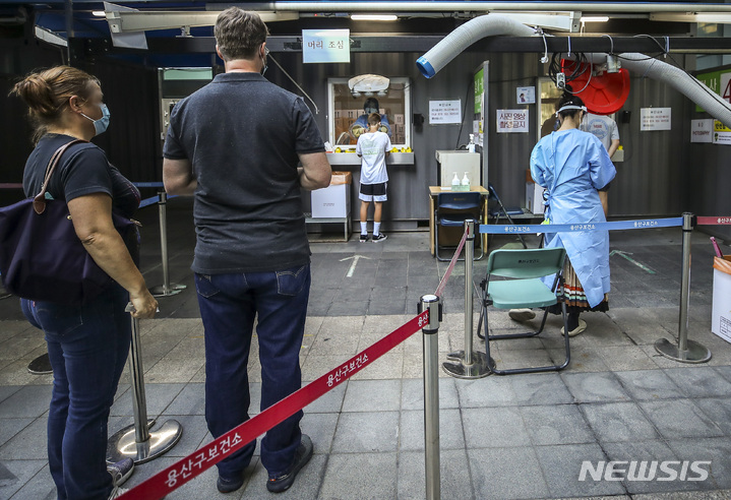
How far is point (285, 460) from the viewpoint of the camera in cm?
279

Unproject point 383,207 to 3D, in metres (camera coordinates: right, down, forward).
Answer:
(0.30, -0.68, 9.81)

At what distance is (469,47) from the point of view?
5.00 metres

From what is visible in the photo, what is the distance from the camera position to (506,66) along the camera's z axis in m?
9.41

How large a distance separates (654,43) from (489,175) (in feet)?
14.8

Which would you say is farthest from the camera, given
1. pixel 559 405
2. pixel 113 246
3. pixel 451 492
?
pixel 559 405

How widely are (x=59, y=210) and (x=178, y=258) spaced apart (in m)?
6.21

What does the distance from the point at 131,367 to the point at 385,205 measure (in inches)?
275

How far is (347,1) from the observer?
552 centimetres

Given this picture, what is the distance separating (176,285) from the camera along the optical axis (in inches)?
267

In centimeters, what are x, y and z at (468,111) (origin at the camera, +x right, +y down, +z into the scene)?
(160, -216, 948)

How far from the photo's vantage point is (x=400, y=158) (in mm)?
9430

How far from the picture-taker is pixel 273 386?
8.81 ft

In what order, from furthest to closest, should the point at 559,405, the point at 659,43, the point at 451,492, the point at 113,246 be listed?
the point at 659,43
the point at 559,405
the point at 451,492
the point at 113,246

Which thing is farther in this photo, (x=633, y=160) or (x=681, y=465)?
(x=633, y=160)

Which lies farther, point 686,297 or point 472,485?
point 686,297

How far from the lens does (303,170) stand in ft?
8.55

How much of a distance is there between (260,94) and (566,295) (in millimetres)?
3182

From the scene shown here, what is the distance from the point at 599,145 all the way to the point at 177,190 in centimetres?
317

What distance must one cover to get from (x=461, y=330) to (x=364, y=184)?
4.48 meters

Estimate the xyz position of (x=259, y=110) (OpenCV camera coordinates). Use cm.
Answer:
(-42, -56, 243)

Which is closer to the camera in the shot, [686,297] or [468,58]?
[686,297]

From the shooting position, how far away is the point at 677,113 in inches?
374
